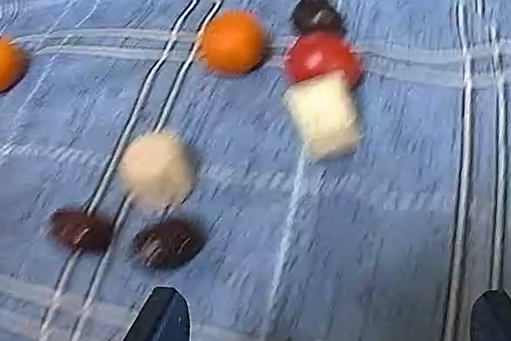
Query: If you spun the picture half a turn, which of the pale chunk or the dates would sit lower in the frame?
Result: the pale chunk
Query: With x increasing rightward, is the step dx from the pale chunk to the image centre positive?
Result: yes
Query: Counting pixel columns from the left edge, does the pale chunk come before the middle column?
Result: yes
